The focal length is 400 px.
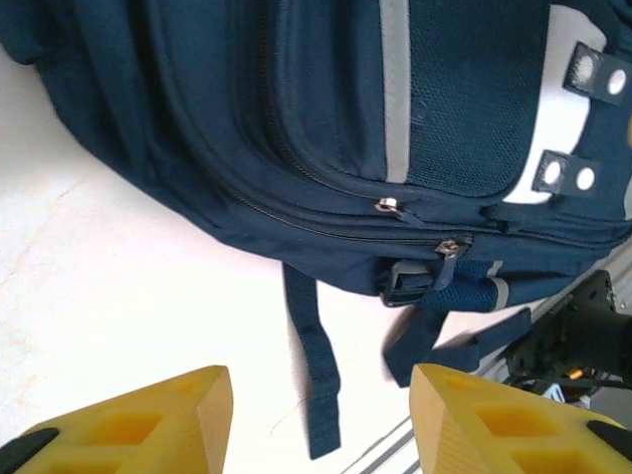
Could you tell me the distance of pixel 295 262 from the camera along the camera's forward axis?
210mm

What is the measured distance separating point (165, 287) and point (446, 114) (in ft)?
0.567

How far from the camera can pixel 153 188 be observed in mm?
162

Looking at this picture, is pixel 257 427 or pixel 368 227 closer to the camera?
pixel 368 227

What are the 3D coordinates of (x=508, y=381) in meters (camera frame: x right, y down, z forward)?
(0.194, 0.145, 0.394)

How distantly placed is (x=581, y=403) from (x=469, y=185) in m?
0.428

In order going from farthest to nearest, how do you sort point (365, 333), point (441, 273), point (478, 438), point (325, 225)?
1. point (365, 333)
2. point (441, 273)
3. point (325, 225)
4. point (478, 438)

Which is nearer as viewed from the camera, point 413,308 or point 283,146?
point 283,146

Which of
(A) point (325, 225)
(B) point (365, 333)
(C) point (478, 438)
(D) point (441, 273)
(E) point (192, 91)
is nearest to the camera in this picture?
(C) point (478, 438)

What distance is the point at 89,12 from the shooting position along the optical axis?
0.127 meters

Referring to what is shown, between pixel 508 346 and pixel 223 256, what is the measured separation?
0.311m

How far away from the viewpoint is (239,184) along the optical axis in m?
0.155

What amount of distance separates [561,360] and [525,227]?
0.242 metres

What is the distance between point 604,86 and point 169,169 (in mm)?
253

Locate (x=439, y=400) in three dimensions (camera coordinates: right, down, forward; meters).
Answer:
(0.023, 0.030, 0.073)

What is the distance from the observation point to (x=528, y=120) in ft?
0.673

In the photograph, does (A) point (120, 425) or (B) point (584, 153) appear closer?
(A) point (120, 425)

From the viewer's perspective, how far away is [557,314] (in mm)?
421

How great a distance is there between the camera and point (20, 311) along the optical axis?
189 millimetres

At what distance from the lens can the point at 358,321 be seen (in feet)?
0.965

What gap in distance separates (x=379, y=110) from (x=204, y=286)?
0.482 feet

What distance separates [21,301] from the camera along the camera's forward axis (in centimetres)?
18.9

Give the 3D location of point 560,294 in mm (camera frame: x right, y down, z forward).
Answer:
(270, 64, 434)
